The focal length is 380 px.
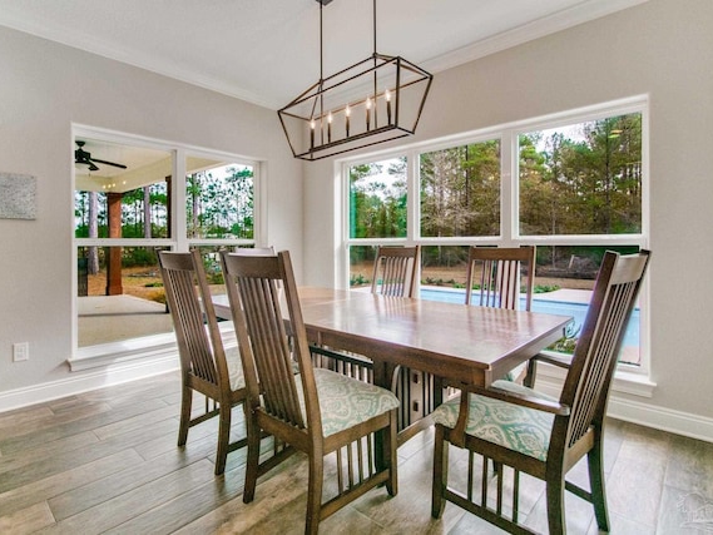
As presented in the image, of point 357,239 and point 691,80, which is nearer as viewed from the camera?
point 691,80

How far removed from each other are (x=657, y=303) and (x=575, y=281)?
493 mm

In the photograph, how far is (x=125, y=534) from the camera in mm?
1475

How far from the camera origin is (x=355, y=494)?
5.01 ft

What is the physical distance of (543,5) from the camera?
256 cm

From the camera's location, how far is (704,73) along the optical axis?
2247 mm

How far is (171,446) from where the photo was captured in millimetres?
2125

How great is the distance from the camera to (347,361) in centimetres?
224

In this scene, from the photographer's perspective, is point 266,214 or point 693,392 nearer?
point 693,392

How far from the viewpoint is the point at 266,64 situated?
3.31m

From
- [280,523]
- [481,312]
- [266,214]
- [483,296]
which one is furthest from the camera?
[266,214]

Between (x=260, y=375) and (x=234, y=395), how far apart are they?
41 centimetres

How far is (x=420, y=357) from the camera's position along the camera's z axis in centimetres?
134

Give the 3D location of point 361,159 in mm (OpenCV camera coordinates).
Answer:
(49, -1168, 4164)

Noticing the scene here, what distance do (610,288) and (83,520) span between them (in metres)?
2.15

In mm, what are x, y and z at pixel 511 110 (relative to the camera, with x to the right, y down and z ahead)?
(1178, -1191, 2954)

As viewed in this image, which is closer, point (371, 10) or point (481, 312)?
point (481, 312)

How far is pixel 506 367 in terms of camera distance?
1321mm

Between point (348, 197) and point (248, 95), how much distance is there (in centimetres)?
147

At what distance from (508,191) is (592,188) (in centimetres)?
57

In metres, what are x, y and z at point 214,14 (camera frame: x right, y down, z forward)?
(-0.96, -1.71, 2.57)

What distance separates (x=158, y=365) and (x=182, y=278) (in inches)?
75.5

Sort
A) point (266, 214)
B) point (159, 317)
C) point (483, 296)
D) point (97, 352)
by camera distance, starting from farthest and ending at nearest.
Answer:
point (266, 214) > point (159, 317) > point (97, 352) > point (483, 296)
